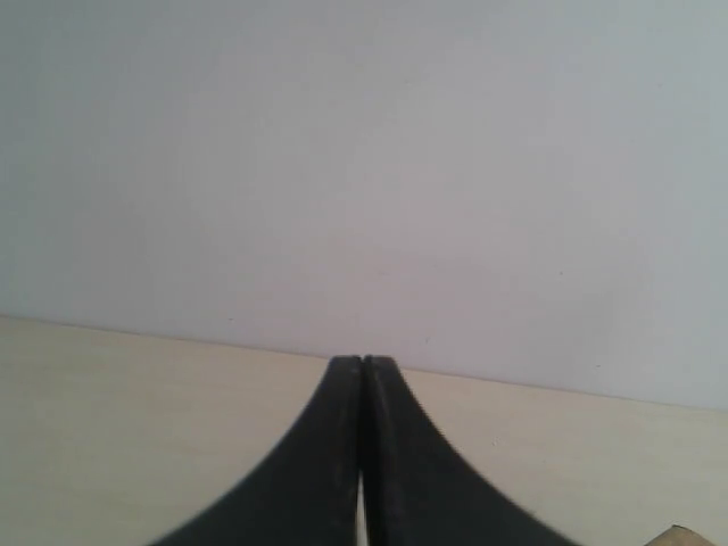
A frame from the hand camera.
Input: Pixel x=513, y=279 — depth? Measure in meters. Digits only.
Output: 0.716
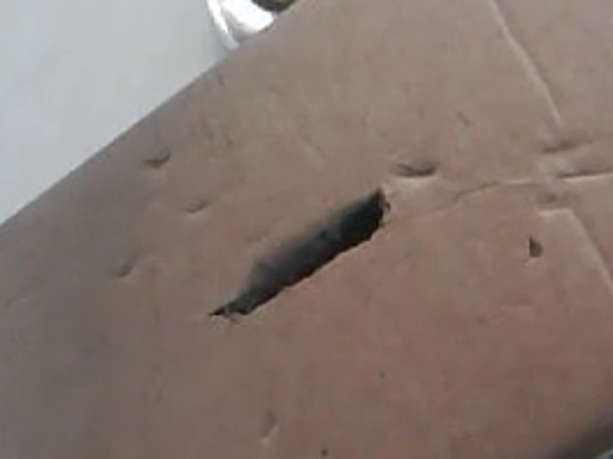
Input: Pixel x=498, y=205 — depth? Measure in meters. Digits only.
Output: 0.224
